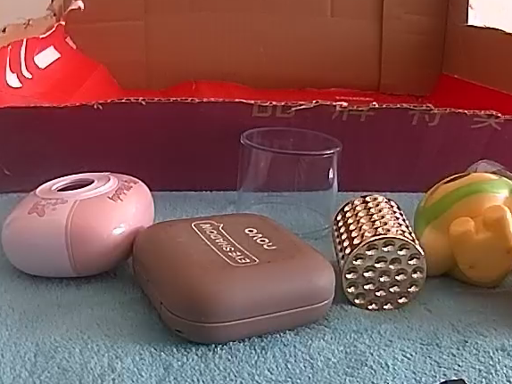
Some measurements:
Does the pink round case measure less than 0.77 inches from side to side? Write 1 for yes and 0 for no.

0

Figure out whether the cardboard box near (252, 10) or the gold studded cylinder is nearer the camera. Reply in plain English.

Closer: the gold studded cylinder

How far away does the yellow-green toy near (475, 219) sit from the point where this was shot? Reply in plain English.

Roughly 6.0 inches from the viewpoint.

